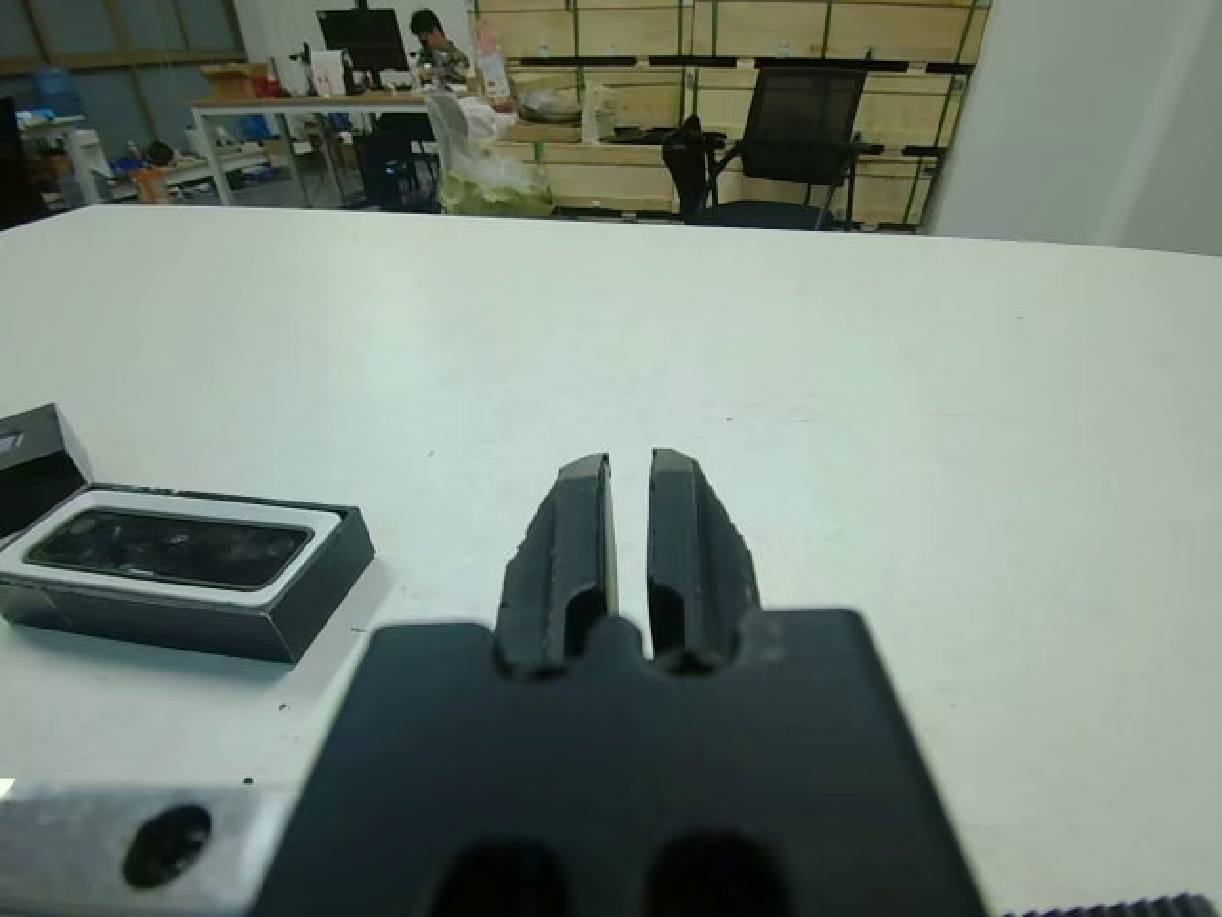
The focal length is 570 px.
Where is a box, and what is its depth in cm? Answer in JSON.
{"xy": [226, 574], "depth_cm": 16.6}
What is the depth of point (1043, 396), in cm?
30.1
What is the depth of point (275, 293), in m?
0.436
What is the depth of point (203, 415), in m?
0.287
